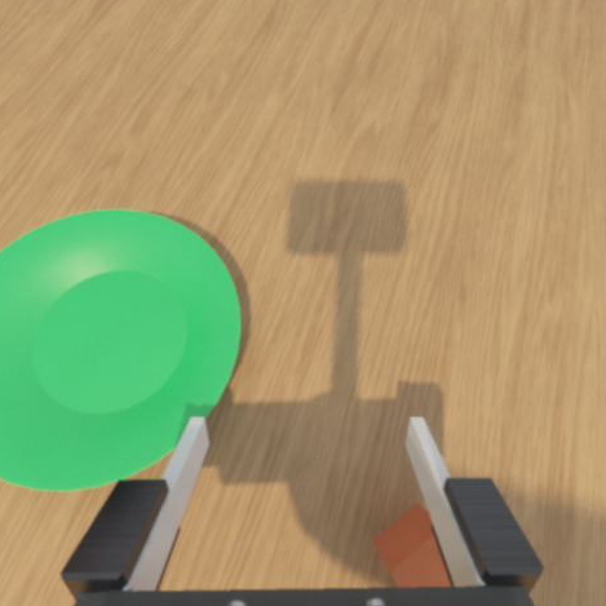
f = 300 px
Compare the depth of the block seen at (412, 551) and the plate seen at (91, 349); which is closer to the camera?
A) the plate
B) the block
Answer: B) the block
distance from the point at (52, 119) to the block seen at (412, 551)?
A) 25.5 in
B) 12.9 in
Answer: B) 12.9 in
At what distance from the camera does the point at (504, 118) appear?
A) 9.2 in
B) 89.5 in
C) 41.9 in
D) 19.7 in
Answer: A) 9.2 in
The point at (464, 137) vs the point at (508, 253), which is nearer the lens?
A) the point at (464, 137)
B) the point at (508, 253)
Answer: B) the point at (508, 253)
